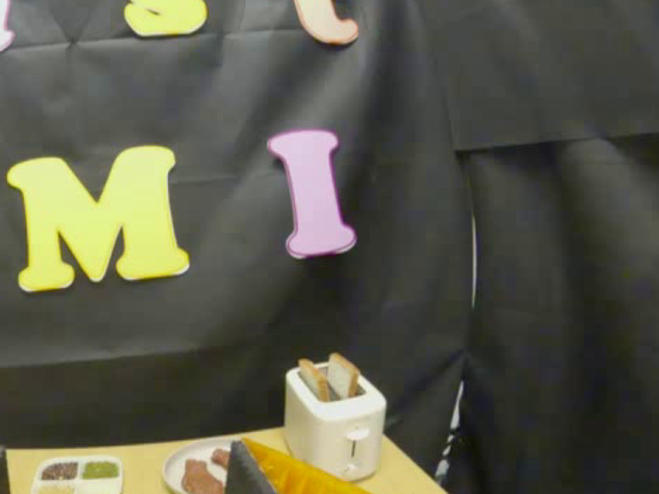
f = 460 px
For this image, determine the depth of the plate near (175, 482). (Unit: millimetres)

642 mm

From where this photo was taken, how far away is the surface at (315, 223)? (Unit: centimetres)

103.3 cm

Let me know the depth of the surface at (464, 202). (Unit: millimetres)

1225 mm

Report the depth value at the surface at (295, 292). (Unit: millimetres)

1006 mm

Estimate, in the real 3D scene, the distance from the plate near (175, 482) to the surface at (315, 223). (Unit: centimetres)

66.9 cm

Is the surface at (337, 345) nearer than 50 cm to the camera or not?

nope

